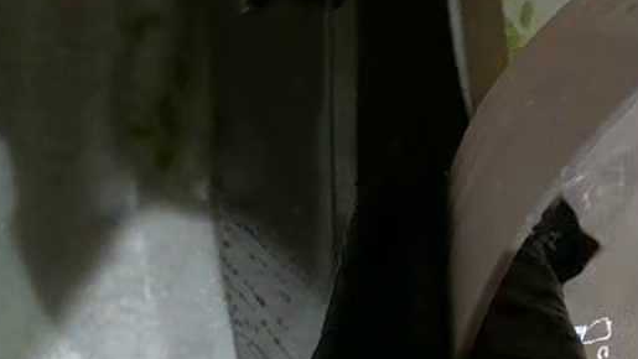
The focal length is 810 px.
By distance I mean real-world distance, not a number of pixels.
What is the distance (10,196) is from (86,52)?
5.8 centimetres

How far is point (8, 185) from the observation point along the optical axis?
0.297m

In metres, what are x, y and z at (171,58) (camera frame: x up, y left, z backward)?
(0.044, 0.055, -0.314)

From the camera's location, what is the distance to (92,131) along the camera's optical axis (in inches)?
12.06

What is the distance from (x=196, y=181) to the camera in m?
0.325

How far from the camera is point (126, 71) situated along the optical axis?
0.308 metres

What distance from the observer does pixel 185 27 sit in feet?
1.030

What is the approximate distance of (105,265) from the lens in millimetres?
316

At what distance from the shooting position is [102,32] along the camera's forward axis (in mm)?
302

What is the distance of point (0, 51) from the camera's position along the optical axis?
0.290 meters

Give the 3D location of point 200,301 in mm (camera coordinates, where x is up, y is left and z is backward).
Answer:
(-50, 48, -332)

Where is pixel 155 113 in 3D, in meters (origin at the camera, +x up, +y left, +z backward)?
(0.024, 0.061, -0.315)

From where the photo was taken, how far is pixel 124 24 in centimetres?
30.5
